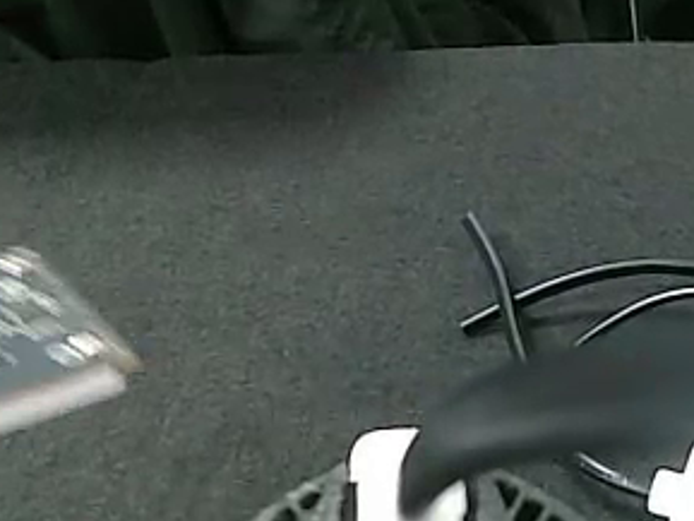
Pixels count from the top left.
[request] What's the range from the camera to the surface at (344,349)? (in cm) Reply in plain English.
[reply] The distance from the camera to the surface at (344,349) is 33.8 cm.
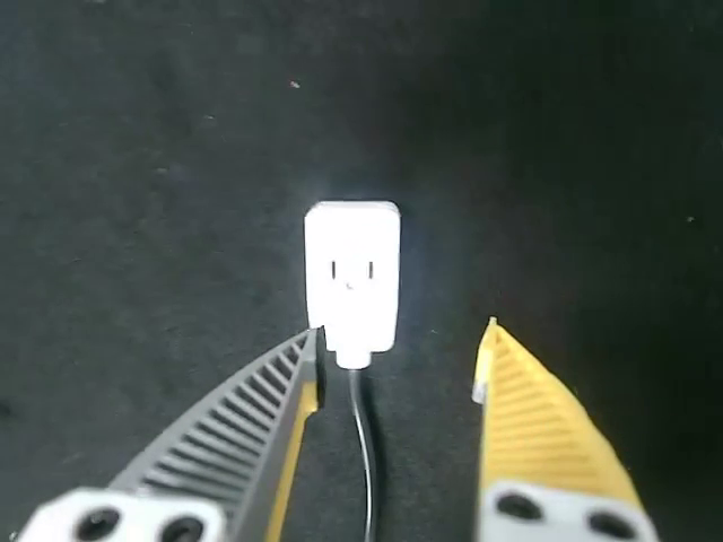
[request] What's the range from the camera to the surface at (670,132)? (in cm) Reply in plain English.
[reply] The distance from the camera to the surface at (670,132) is 16.6 cm.
